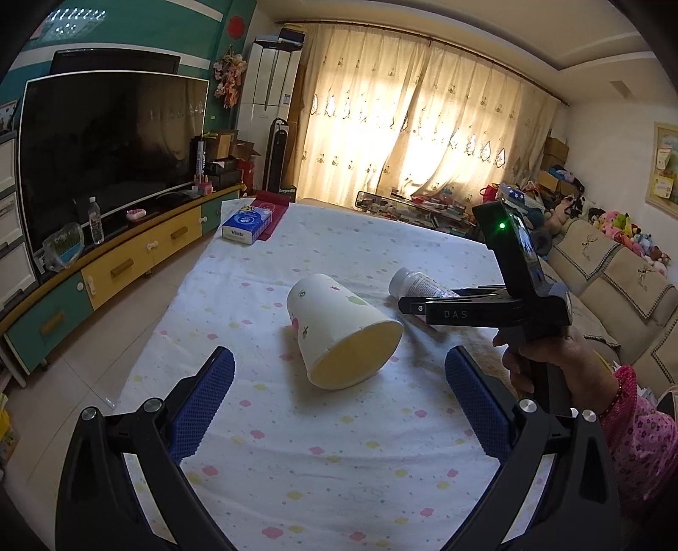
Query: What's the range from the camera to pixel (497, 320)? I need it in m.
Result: Its depth is about 0.165m.
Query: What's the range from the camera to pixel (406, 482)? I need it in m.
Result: Its depth is about 0.132m.
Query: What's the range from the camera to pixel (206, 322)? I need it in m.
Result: Its depth is about 0.224m.
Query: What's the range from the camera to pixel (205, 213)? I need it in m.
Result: Its depth is about 1.650m.
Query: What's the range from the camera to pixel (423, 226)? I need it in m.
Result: Its depth is about 2.447m.
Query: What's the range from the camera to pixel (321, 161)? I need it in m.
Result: Its depth is about 2.725m.
